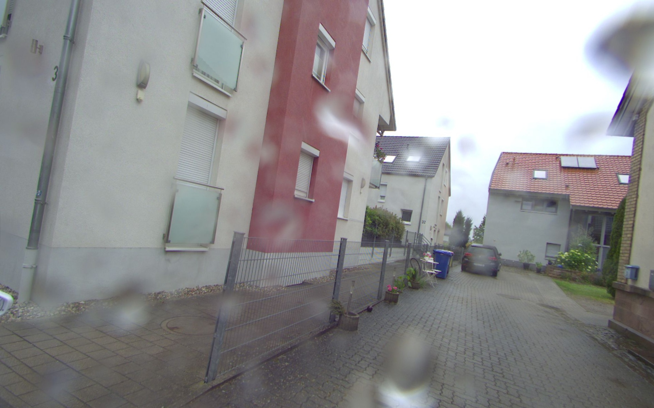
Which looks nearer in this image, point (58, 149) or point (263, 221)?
point (58, 149)

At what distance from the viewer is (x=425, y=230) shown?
81.5 ft

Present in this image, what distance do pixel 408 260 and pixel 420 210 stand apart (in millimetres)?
16197

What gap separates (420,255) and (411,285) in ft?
10.8

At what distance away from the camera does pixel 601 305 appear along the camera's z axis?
12.7m

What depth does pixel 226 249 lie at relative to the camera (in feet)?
22.3

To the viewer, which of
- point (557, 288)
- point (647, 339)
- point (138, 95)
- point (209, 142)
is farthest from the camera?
point (557, 288)

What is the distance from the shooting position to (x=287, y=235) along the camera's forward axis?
7.76 m

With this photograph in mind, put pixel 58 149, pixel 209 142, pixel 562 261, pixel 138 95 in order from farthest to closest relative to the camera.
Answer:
pixel 562 261, pixel 209 142, pixel 138 95, pixel 58 149

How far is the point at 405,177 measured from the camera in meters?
25.8

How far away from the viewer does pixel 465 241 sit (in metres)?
35.5

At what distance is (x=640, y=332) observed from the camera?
7.28 m

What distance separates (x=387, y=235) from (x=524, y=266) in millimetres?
15234

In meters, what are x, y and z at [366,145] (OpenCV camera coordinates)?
(1.42, -2.48, 12.70)

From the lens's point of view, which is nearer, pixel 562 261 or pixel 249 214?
pixel 249 214

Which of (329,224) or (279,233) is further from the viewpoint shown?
(329,224)

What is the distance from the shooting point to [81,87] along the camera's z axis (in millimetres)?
4211

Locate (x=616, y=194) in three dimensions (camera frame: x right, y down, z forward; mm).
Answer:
(20095, -1259, 23502)

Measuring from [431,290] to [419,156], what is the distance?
19711 mm

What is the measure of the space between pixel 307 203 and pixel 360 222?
16.7 ft

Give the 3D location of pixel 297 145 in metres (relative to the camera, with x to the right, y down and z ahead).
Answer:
(-0.72, -1.49, 7.71)

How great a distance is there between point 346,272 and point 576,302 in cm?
890

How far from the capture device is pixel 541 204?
28425 mm
